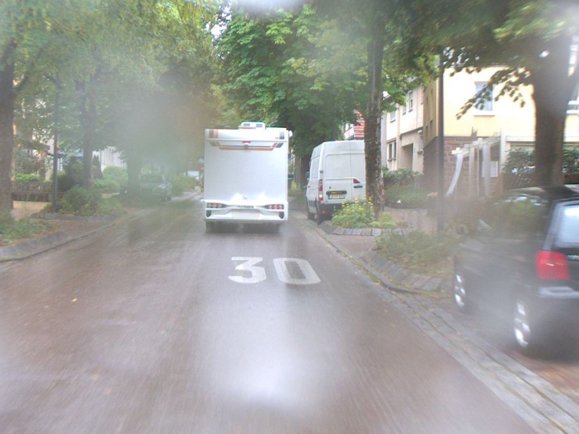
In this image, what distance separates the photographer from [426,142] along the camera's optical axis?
4437 cm

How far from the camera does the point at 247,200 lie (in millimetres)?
22973

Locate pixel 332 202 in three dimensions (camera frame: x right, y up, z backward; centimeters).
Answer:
(129, 42, -2720)

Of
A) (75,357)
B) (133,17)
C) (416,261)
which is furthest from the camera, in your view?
(133,17)

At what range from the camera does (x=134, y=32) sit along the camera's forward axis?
847 inches

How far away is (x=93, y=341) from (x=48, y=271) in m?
6.25

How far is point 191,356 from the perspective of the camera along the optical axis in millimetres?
7561

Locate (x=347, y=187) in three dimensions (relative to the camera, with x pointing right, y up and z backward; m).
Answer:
(1.76, 0.86, -27.19)

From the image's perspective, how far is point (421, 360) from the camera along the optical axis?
24.7ft

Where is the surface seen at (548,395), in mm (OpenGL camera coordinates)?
(1944, -1274, -6841)

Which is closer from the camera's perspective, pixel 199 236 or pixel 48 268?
pixel 48 268

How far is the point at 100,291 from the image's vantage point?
11665mm

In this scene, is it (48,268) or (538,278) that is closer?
(538,278)

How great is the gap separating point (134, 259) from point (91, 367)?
8908 mm

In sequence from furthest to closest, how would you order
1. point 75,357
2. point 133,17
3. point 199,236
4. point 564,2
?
point 199,236
point 133,17
point 564,2
point 75,357

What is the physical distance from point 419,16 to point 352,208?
43.0 ft

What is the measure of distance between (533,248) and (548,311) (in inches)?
20.2

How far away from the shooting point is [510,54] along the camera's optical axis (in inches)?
413

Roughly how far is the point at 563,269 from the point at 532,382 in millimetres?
1086

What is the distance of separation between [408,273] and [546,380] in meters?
5.42

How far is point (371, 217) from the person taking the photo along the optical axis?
23.5 meters

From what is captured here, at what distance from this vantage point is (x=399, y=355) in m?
7.78

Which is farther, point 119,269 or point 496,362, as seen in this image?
point 119,269
